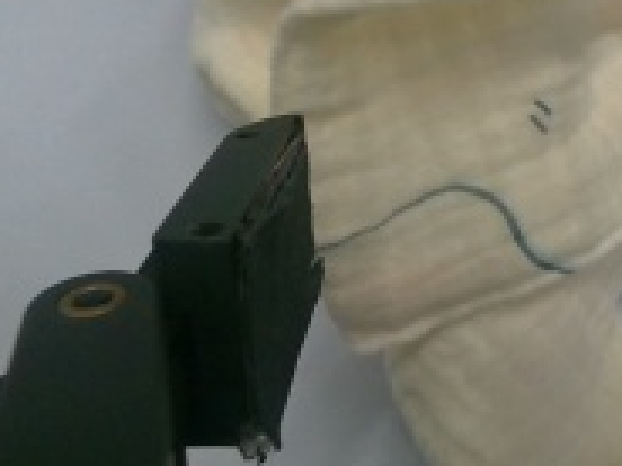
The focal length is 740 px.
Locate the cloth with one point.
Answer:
[512,126]

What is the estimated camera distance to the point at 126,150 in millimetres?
187

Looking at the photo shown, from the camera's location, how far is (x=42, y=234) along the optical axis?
18.4 cm

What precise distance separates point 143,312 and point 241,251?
0.037ft

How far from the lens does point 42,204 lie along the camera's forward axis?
18.5 centimetres

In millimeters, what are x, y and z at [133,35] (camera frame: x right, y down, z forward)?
(-44, -51, 194)

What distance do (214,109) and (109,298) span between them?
0.114 meters

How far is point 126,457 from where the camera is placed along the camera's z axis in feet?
0.200

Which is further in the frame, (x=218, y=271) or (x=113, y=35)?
(x=113, y=35)

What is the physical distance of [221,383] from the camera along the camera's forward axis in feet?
0.262

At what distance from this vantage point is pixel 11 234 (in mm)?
184

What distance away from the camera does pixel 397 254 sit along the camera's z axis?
0.432ft

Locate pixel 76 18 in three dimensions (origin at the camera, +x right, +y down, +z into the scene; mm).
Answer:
(-59, -55, 196)

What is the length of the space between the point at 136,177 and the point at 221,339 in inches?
4.46

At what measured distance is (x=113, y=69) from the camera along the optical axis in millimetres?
192

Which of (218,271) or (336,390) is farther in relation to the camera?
(336,390)
